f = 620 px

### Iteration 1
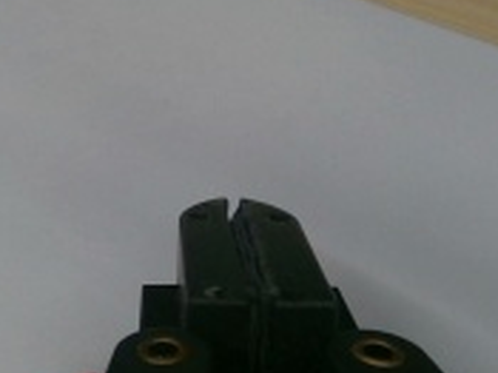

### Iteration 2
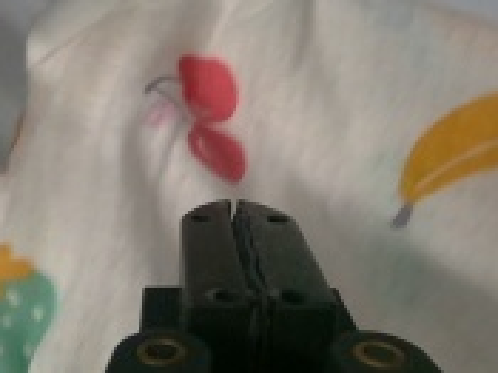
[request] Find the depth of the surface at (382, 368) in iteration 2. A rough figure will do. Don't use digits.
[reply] seven centimetres
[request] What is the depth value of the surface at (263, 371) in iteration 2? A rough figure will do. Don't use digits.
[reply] seven centimetres
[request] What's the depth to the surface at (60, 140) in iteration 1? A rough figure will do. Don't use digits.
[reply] eighteen centimetres
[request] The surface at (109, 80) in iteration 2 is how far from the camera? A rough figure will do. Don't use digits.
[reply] thirteen centimetres
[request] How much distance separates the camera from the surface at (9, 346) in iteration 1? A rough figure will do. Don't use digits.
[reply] fourteen centimetres
